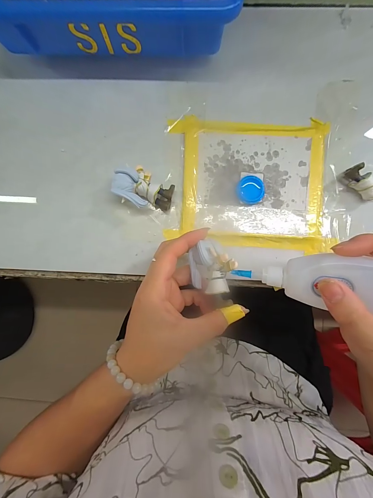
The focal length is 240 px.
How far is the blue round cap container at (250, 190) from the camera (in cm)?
25.3
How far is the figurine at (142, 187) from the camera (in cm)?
24.6
